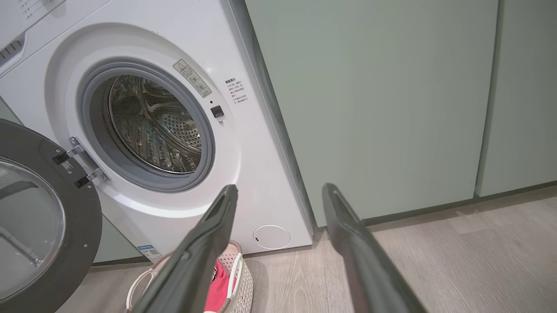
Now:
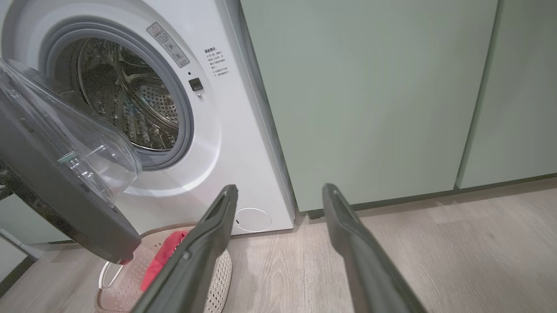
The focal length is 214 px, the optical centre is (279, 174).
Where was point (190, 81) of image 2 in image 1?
[212, 109]
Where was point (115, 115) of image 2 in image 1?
[140, 143]
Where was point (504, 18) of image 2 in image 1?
[505, 30]
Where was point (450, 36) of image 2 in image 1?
[453, 51]
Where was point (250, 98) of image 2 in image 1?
[267, 121]
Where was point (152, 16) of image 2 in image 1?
[178, 54]
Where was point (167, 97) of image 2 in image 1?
[186, 123]
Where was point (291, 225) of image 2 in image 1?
[310, 241]
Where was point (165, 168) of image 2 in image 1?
[187, 190]
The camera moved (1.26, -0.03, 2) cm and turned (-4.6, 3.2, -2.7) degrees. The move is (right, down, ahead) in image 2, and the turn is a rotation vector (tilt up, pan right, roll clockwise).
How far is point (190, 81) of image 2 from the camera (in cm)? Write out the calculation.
Match in image 1: (212, 109)
Lens distortion: small
Corrected for the turn = (212, 109) rotated by (4.6, -3.2, 2.7) degrees = (200, 85)
Parallax in x = 200 - 190 = 10 px
Pixels from centre = 200 - 279 = -79 px
Depth = (focal length * move right - pixels from centre * move ahead) / parallax = (214 * 1.26 - (-79) * 2) / 10 = (269.64 - (-158)) / 10 = 427.64 / 10 = 42.8 cm
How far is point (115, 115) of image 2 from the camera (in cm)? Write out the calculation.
Match in image 1: (140, 143)
Lens distortion: small
Corrected for the turn = (140, 143) rotated by (4.6, -3.2, 2.7) degrees = (122, 116)
Parallax in x = 122 - 115 = 7 px, too small to triangulate
Depth by eye: about 72.1 cm
